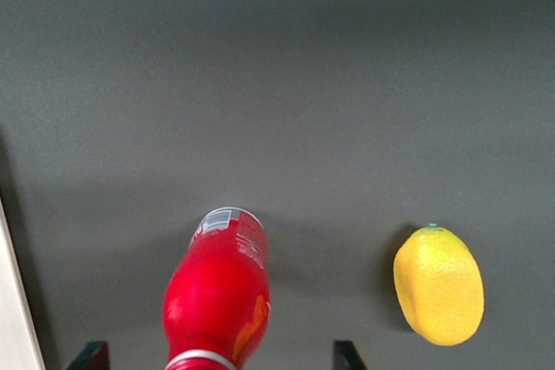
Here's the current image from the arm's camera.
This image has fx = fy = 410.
* **the yellow lemon at (437, 283) len:** 0.080 m
* **the yellow lemon at (437, 283) width (real):** 0.056 m
* **real distance the yellow lemon at (437, 283) to the bottle at (217, 317):** 0.170 m
